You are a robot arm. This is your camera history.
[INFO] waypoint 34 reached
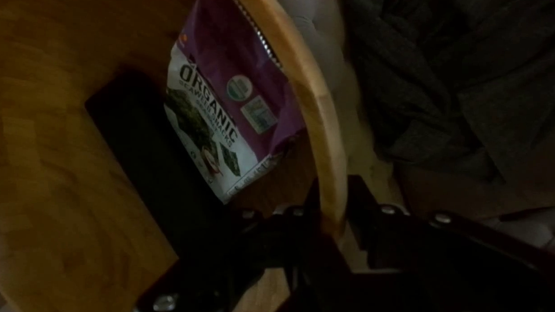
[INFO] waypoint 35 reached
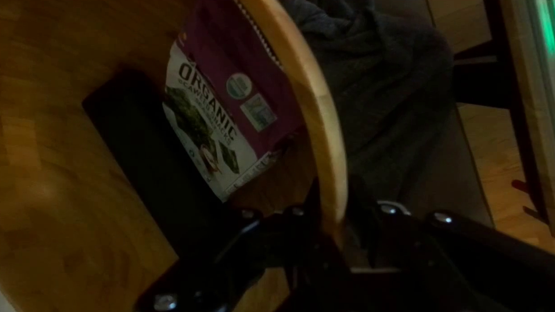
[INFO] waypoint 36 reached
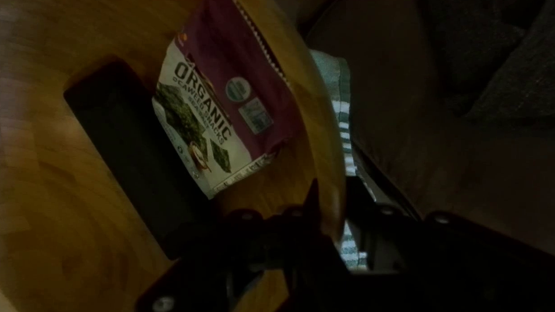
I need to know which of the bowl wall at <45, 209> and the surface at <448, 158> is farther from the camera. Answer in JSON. {"estimate": "surface at <448, 158>"}
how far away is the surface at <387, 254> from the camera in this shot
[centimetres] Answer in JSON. {"estimate_cm": 10.5}
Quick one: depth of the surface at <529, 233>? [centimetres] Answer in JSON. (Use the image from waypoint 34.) {"estimate_cm": 86.5}
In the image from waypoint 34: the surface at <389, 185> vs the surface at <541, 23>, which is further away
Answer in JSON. {"estimate": "surface at <389, 185>"}
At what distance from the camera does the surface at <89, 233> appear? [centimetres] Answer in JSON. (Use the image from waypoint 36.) {"estimate_cm": 24.3}
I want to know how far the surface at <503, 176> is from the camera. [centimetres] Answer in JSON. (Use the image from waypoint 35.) {"estimate_cm": 133.2}
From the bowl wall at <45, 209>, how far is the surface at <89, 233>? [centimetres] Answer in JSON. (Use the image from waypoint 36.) {"estimate_cm": 3.4}
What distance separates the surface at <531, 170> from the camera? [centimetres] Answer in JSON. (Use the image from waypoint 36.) {"estimate_cm": 45.2}
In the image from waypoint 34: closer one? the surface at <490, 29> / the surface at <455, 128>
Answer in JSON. {"estimate": "surface at <490, 29>"}
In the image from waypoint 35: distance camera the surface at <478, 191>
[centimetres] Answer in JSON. {"estimate_cm": 88.6}
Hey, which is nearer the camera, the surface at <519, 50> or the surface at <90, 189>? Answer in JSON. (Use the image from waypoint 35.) {"estimate": "surface at <90, 189>"}
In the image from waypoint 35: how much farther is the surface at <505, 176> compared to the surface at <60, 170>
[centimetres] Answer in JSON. {"estimate_cm": 109.6}
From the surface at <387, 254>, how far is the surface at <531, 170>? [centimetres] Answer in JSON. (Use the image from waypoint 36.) {"estimate_cm": 46.6}
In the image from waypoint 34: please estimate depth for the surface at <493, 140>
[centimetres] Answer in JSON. {"estimate_cm": 82.4}
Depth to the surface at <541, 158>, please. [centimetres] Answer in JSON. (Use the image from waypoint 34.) {"estimate_cm": 85.2}
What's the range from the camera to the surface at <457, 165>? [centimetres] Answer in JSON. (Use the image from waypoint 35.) {"estimate_cm": 87.2}
